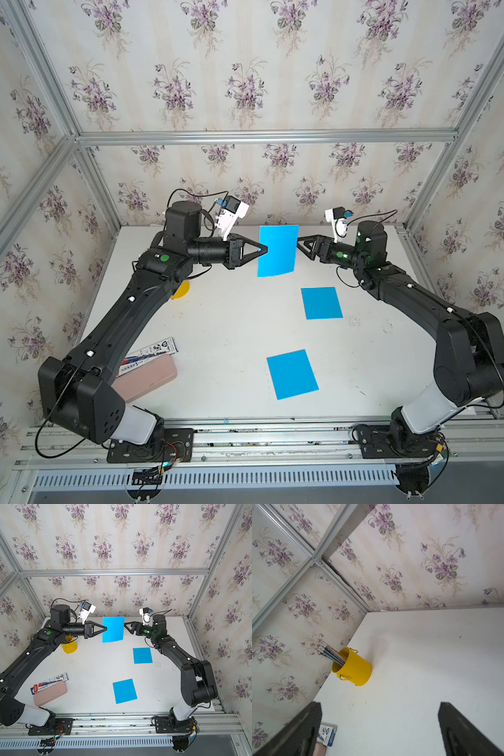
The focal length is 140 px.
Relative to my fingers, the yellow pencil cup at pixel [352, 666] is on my left.
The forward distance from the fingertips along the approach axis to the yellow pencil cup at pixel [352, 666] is 31.2 centimeters.
